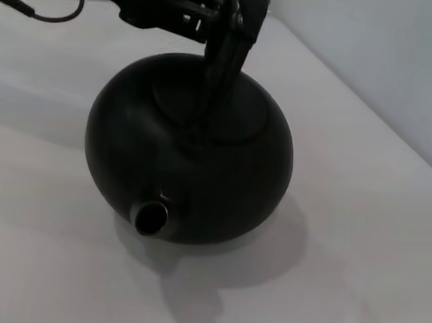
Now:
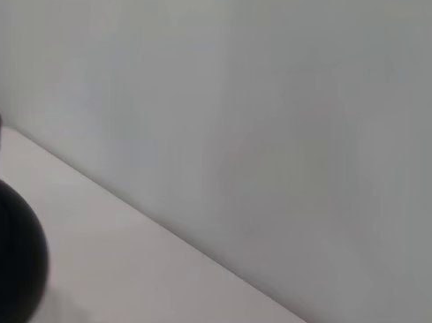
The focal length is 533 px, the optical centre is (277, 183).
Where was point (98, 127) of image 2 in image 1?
[383, 39]
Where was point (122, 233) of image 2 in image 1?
[390, 160]
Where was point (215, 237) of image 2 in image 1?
out of view
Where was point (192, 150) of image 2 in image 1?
out of view
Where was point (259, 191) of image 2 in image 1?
out of view
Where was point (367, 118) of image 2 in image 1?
out of view
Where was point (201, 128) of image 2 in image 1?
out of view
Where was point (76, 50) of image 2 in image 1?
out of view
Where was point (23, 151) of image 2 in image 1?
[290, 46]
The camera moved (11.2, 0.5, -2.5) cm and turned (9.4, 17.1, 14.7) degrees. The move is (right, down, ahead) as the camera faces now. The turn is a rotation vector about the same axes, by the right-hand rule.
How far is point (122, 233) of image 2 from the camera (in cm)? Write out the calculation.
In image 1: (390, 160)
Lens distortion: small
Without the rotation = (390, 160) rotated by (-9.4, -17.1, -14.7) degrees = (232, 240)
Parallax in x = 232 - 122 = 110 px
Pixels from centre = 232 - 277 = -45 px
Depth = (focal length · move right - pixels from centre · move ahead) / parallax = (533 · 11.2 - (-45) · (-2.5)) / 110 = (5969.6 - 112.5) / 110 = 5857.1 / 110 = 53.2 cm
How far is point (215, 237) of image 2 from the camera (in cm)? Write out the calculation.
In image 1: out of view, so can't triangulate
Depth ≈ 51.4 cm
